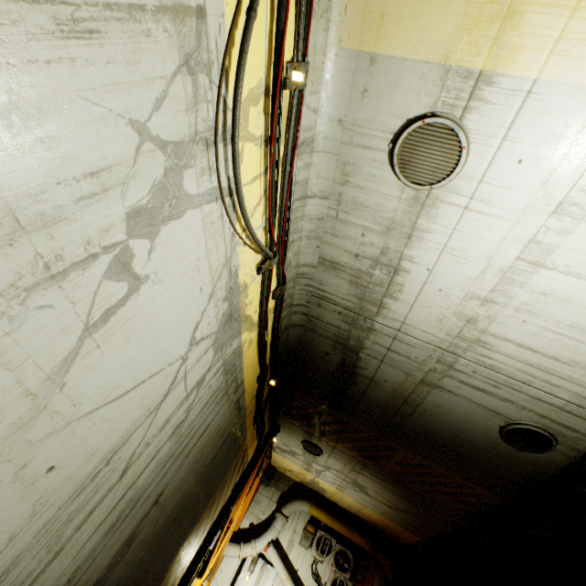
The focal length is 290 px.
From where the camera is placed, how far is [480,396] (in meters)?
5.36

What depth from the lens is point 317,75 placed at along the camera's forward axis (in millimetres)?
3299

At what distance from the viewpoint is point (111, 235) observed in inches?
71.6

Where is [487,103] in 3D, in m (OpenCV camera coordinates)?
(1.96, -1.91, 2.95)

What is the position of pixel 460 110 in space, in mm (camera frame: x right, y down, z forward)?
(1757, -1920, 3080)

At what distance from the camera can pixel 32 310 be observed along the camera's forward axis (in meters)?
1.57

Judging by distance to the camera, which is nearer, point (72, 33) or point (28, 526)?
point (72, 33)

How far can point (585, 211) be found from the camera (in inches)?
123

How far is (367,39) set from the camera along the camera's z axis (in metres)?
3.08

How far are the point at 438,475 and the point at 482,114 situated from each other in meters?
8.35

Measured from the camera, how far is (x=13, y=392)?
64.5 inches

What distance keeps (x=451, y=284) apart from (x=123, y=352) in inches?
166

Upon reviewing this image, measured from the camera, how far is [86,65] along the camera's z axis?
137 cm

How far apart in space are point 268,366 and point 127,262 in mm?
4961

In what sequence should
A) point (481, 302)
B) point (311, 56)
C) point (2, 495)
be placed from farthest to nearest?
point (481, 302), point (311, 56), point (2, 495)

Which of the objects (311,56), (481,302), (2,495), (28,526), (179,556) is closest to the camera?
(2,495)

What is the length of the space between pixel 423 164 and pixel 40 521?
489 cm

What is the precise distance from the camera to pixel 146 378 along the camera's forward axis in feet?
8.80

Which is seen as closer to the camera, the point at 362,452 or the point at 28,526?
the point at 28,526

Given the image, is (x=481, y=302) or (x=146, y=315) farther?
(x=481, y=302)

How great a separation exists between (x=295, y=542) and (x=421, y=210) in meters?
14.4

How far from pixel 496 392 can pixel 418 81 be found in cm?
499

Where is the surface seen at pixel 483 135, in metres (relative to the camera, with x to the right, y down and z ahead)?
(2.03, -1.68, 3.11)
